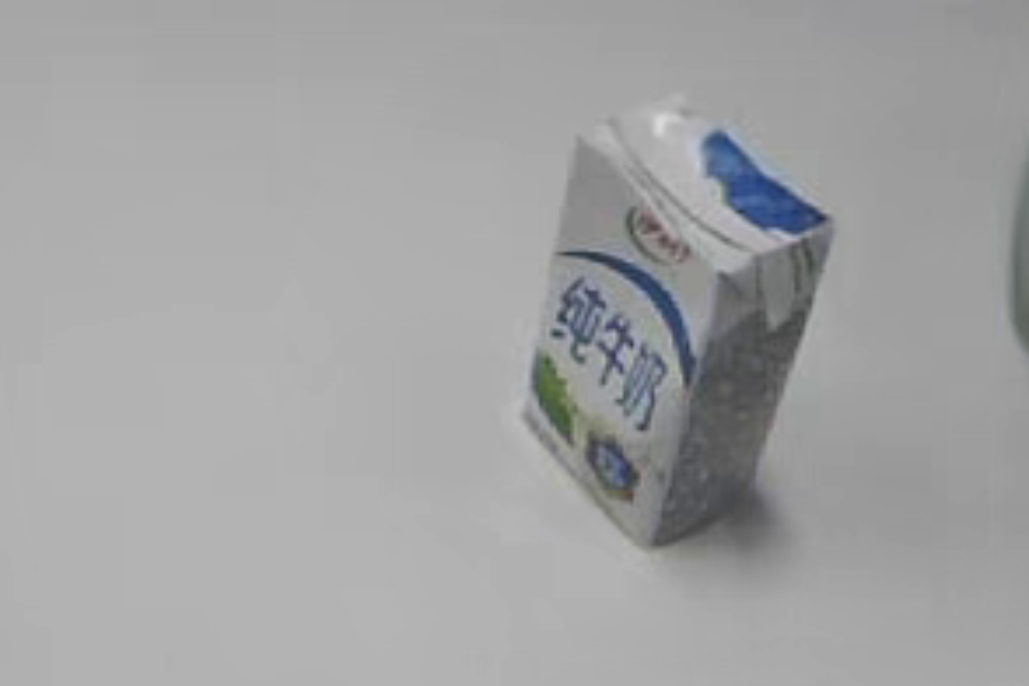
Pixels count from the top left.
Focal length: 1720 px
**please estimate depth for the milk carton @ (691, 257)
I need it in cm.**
41.0 centimetres.

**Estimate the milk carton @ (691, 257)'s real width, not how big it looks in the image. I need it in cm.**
6.7 centimetres.

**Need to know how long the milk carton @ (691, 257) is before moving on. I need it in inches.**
4.2 inches.

